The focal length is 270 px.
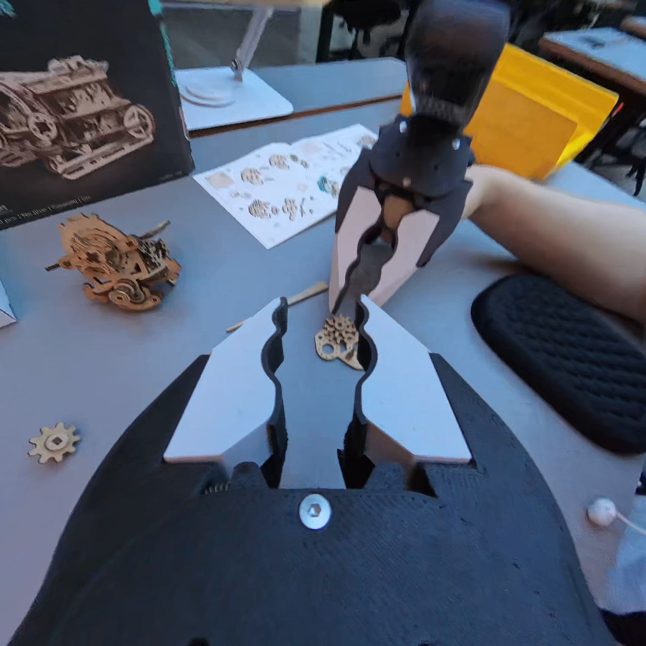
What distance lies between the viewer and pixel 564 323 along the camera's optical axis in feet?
0.901

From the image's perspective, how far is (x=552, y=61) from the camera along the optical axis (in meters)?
1.245

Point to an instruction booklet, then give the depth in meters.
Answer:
(286,185), 0.334 meters

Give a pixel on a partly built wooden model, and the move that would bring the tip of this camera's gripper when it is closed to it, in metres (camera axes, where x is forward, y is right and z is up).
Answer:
(115, 265), offset (0.040, -0.147, 0.026)

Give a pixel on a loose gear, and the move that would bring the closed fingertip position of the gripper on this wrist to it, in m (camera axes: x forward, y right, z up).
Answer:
[54, 442], offset (0.011, -0.162, -0.086)

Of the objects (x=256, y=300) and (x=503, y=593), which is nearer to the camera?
(x=503, y=593)

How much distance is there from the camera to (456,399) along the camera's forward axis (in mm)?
77

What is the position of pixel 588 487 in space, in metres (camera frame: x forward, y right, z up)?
(0.212, 0.208, -0.128)

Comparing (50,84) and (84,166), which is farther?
(84,166)

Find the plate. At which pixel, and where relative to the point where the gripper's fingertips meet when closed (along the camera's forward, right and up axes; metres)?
[332, 349], offset (0.083, 0.009, -0.038)

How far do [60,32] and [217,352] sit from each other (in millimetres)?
268

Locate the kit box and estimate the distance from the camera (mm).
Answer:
(80, 105), 216 mm

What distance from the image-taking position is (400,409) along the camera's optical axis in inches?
2.91

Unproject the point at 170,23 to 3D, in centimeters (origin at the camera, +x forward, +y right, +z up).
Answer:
(259.0, -145.5, 286.6)

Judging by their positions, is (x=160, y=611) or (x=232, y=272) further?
(x=232, y=272)

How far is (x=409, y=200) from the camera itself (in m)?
0.219

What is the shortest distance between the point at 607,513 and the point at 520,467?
0.770ft

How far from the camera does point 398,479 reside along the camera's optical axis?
0.058 metres

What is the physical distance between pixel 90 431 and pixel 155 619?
18.8cm

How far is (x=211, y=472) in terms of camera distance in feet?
0.201

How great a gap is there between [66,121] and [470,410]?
340 mm

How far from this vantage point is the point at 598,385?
0.242 meters
